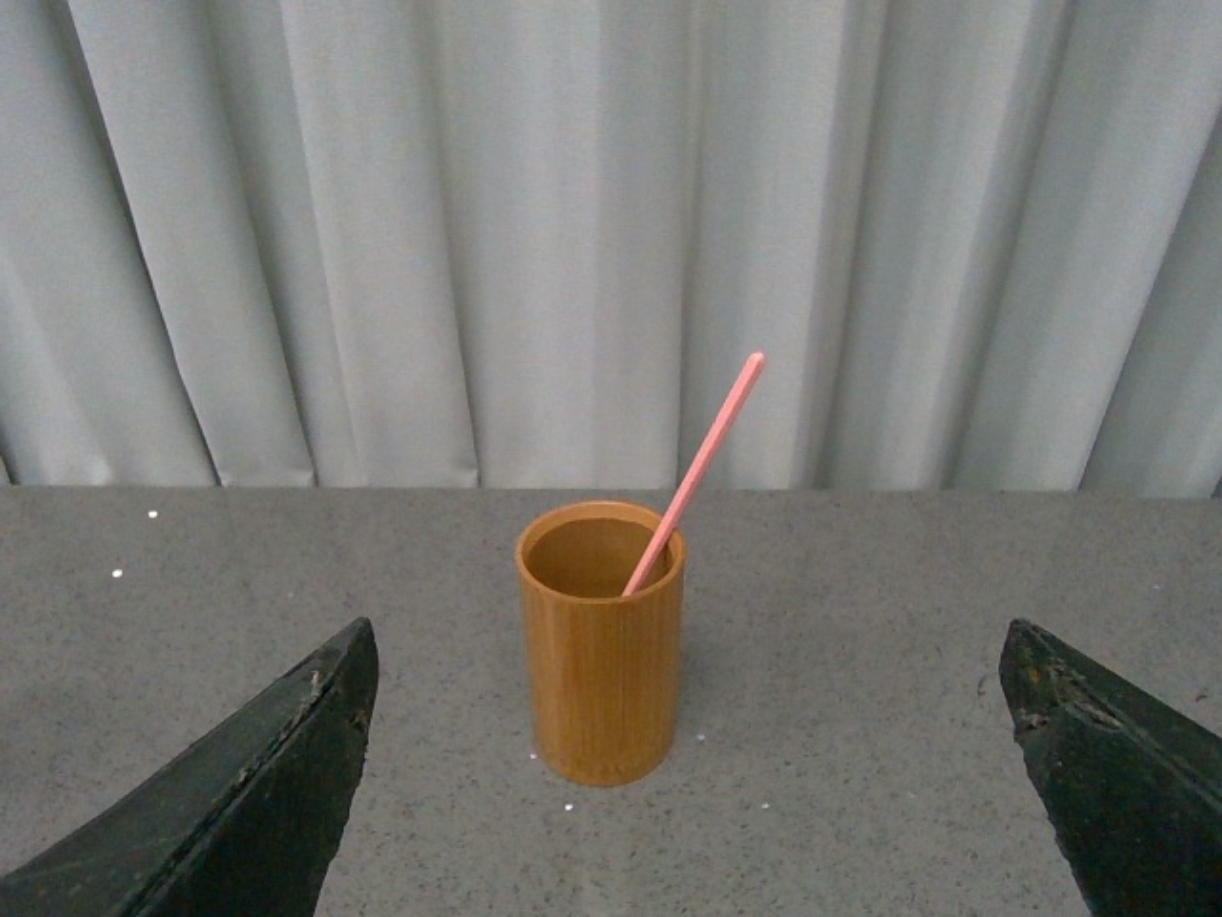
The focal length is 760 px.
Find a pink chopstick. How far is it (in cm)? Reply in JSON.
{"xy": [753, 367], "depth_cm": 35.8}
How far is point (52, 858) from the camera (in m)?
0.061
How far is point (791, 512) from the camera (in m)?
0.622
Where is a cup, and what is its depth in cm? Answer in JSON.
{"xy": [600, 648], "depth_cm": 34.9}
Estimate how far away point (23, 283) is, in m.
0.563
